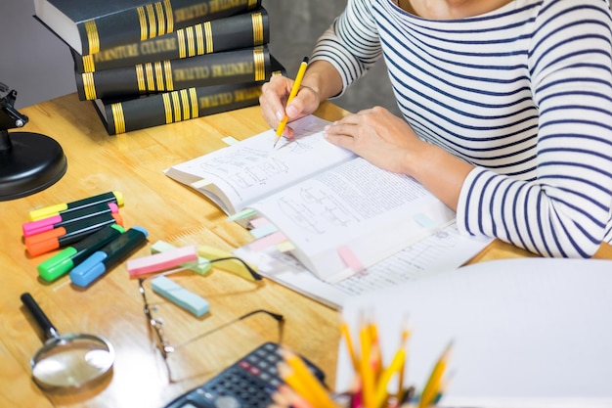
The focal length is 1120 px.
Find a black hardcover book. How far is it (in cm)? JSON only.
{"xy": [182, 42], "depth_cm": 148.9}
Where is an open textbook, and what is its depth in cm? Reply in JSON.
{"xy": [318, 198], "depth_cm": 126.8}
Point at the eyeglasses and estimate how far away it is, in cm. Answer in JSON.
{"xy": [200, 326], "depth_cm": 113.3}
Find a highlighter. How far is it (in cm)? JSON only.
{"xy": [68, 234], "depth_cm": 124.2}
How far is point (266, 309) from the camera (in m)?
1.153
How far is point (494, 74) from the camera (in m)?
1.367
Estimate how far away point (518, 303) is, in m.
1.108
